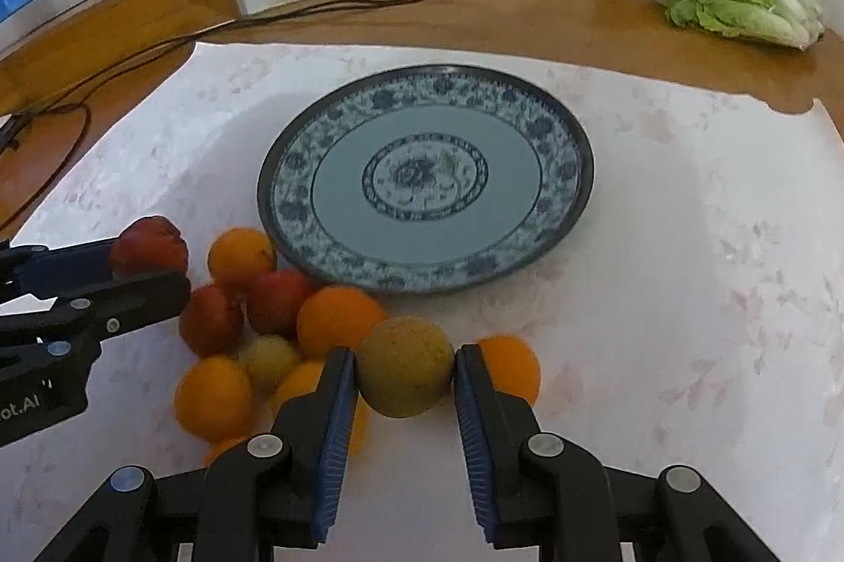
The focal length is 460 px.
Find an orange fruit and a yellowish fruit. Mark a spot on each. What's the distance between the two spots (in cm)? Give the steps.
Orange fruit: pixel (334, 317), depth ~ 16.5 cm
Yellowish fruit: pixel (405, 358), depth ~ 10.8 cm
Gap across the image ~ 2.6 cm
Depth gap = 16.5 - 10.8 = 5.7 cm
Total distance = sqrt(gap across the image**2 + depth gap**2) = sqrt(2.6**2 + 5.7**2) = 6.3 cm
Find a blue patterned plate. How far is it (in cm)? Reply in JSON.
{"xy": [421, 180], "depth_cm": 23.9}
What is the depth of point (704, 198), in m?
0.208
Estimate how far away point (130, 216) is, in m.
0.264
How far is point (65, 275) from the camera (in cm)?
14.5
